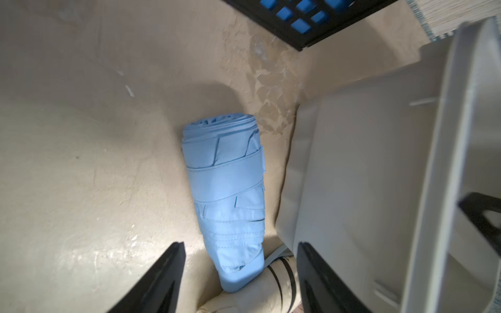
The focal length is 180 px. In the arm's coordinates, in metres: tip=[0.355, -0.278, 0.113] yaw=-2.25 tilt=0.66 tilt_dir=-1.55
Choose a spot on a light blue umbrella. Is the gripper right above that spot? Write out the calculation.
Light blue umbrella: pixel (228, 190)
Spot straight below the gripper: (206, 213)
Error right in the picture ≈ 0.016 m
Error up in the picture ≈ 0.018 m
Picture right, in the arm's axes = (cos(yaw), sin(yaw)) = (cos(-2.25), sin(-2.25)) = (-0.628, -0.778)
Picture up, in the arm's axes = (-sin(yaw), cos(yaw)) = (0.778, -0.628)
Move = error right · picture right + error up · picture up = 0.016 · (-0.628, -0.778) + 0.018 · (0.778, -0.628) = (0.004, -0.024) m
Target = tip + move = (0.355, -0.278) + (0.004, -0.024) = (0.359, -0.302) m
Length of the move = √(0.004² + (-0.024)²) = 0.024 m
Lined up (within 0.02 m)? 0.024 ≥ 0.02, so no
